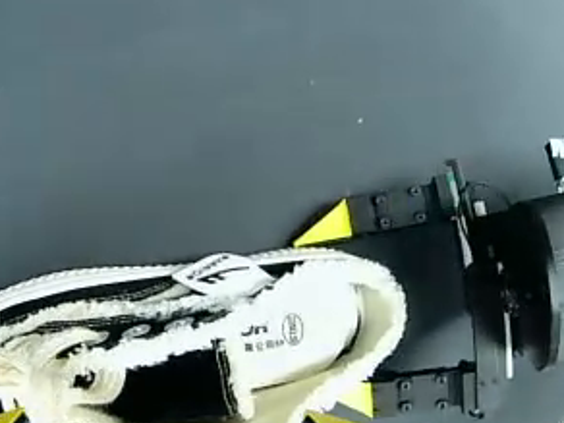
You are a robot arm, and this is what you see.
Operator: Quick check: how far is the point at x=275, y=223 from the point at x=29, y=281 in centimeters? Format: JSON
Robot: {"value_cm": 14.7}
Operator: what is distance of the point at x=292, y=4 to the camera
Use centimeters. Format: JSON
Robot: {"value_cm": 26.8}
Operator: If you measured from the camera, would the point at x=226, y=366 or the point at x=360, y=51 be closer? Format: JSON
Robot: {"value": "point at x=226, y=366"}
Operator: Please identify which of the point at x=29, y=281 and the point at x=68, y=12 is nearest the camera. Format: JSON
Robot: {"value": "point at x=29, y=281"}
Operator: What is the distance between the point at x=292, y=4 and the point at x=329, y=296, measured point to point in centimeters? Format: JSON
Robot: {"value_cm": 19.9}
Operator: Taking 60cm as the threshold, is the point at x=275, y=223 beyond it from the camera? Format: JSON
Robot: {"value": false}
